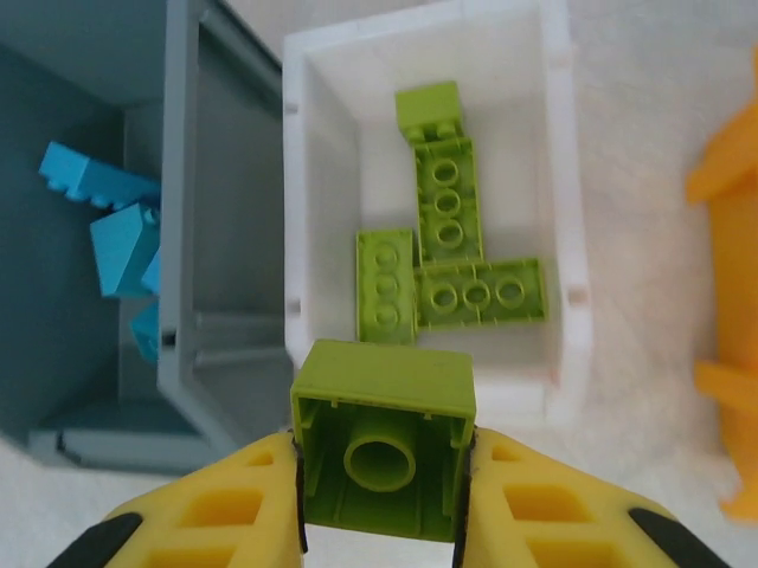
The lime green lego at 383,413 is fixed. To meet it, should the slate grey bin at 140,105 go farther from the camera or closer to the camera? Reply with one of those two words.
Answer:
closer
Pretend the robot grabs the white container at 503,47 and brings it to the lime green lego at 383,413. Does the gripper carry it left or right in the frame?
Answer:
left
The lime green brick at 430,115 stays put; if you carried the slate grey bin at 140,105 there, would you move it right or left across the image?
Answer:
right
